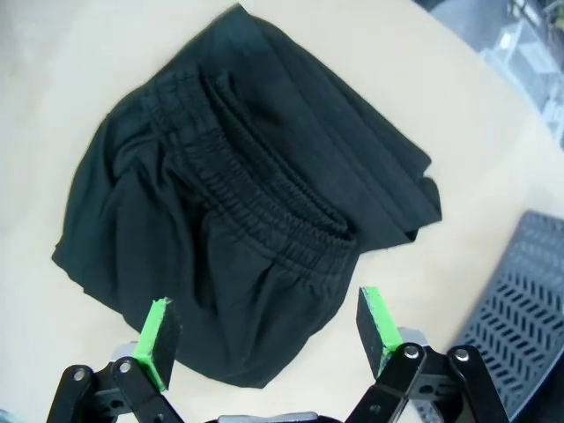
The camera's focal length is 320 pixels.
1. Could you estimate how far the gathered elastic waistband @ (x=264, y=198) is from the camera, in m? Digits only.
0.198
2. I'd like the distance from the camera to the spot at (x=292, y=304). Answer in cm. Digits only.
21.5
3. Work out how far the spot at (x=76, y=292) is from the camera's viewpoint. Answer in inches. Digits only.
8.9
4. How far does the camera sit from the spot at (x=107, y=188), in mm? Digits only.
177
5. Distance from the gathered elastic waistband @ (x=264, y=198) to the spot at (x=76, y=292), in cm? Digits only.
18.1
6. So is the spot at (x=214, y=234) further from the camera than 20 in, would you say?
No
